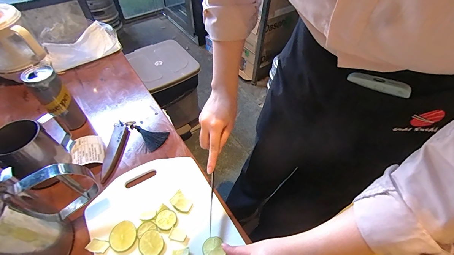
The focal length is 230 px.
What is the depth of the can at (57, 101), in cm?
48.9
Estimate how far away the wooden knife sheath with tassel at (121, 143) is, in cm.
50.8
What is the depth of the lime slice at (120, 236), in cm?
37.7
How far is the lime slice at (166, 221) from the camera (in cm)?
39.5
